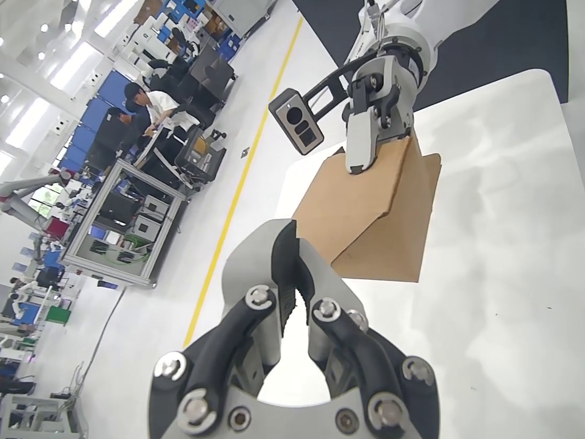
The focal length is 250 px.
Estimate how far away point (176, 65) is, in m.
3.690
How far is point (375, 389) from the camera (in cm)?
6.4
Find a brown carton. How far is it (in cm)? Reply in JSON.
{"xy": [368, 221], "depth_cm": 15.7}
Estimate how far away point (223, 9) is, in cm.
451.7
